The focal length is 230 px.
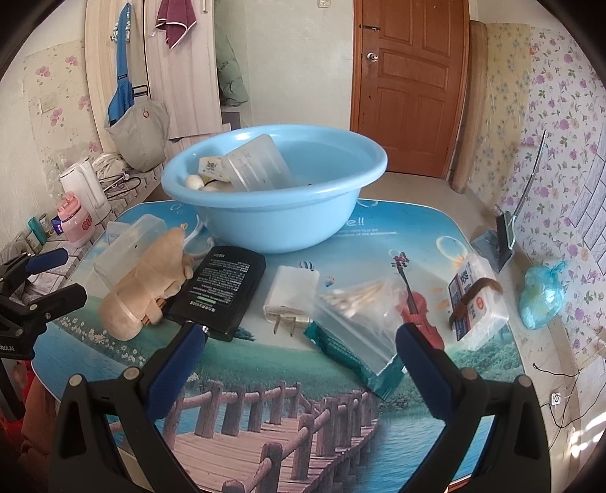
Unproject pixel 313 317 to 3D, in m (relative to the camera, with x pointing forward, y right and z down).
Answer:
(0.166, 0.010, 0.045)

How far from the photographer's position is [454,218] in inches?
48.52

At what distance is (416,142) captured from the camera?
143.4 cm

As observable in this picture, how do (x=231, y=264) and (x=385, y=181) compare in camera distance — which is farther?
(x=385, y=181)

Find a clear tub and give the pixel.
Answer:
(258,163)

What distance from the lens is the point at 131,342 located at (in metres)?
0.16

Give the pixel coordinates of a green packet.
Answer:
(356,360)

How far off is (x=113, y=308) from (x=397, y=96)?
5.760ft

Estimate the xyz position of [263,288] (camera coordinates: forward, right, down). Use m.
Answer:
(0.213, -0.034, 0.030)

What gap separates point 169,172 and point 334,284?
20.2 centimetres

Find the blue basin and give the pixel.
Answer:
(277, 190)

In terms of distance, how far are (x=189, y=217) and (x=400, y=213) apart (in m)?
0.30

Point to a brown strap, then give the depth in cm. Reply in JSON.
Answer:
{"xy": [478, 286], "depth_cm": 14.1}

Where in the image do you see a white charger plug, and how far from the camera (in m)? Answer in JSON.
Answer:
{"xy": [290, 298], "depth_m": 0.172}

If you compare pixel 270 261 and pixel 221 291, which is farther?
pixel 270 261

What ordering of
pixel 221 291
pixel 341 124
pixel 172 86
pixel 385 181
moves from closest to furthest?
pixel 221 291, pixel 172 86, pixel 341 124, pixel 385 181

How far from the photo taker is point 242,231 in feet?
0.66

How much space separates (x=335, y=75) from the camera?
1.16 m

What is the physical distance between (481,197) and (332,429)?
1.81 m

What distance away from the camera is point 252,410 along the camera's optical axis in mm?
132

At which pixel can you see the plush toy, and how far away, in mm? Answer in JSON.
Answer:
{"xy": [146, 283], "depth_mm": 161}

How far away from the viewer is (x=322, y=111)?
1.35m

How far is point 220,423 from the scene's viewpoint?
12.3 centimetres
